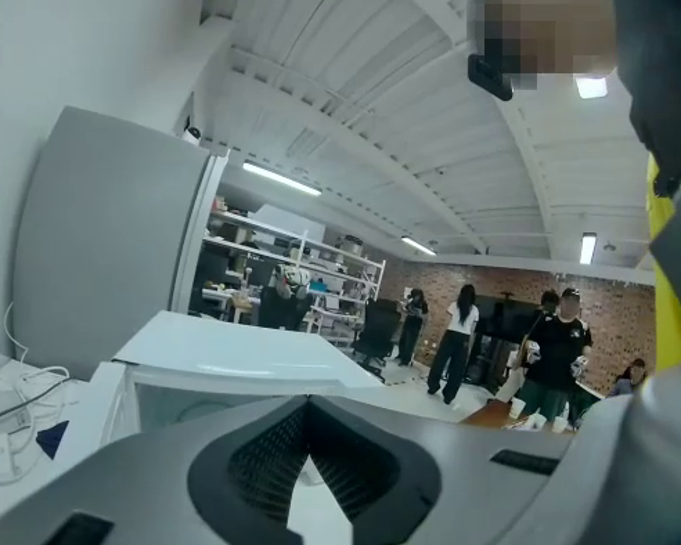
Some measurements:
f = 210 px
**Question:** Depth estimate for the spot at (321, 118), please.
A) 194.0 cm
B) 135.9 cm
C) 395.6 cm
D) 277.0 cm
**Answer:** A) 194.0 cm

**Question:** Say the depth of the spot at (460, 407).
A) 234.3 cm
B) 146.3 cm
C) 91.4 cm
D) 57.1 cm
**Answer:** A) 234.3 cm

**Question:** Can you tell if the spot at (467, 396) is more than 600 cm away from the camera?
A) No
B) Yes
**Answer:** A) No

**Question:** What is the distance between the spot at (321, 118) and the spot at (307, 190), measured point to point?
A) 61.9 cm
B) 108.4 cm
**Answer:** B) 108.4 cm

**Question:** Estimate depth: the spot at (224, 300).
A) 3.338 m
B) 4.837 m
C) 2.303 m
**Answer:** C) 2.303 m

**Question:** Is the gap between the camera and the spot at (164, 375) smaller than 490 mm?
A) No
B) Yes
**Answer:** B) Yes

